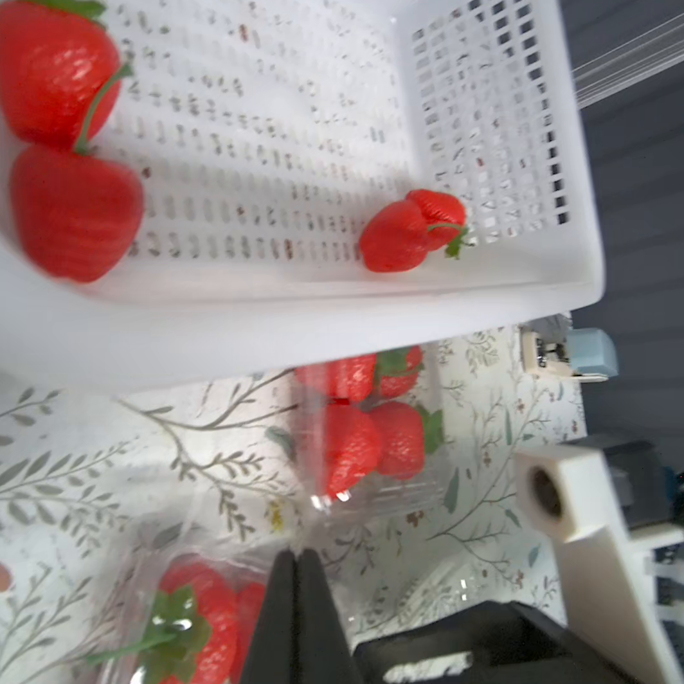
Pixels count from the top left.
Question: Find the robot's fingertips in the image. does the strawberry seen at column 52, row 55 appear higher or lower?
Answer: Higher

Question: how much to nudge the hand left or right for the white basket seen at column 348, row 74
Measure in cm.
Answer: Right by 3.7 centimetres

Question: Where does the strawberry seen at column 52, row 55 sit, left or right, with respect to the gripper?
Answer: Left

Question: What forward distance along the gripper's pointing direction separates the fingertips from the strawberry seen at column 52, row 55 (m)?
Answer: 0.098 metres

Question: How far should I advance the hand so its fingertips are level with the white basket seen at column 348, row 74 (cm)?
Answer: 27.5 centimetres

